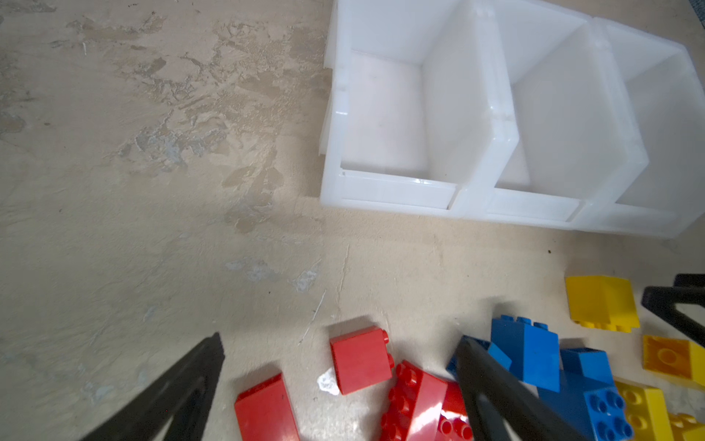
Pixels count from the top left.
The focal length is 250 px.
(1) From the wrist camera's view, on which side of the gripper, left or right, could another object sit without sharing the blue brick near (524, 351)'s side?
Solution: left
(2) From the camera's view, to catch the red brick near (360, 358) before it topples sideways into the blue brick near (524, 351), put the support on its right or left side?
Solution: right
